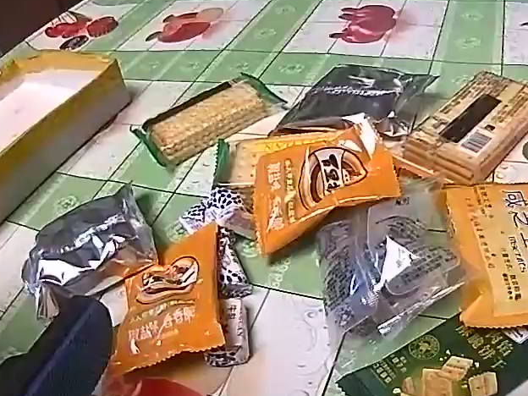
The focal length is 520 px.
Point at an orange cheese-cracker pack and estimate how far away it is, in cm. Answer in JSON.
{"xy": [313, 176], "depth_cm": 28.7}
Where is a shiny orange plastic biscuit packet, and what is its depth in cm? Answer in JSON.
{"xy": [173, 317], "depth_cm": 22.9}
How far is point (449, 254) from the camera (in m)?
0.224
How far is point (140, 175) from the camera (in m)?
0.361
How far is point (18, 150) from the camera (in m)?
0.335
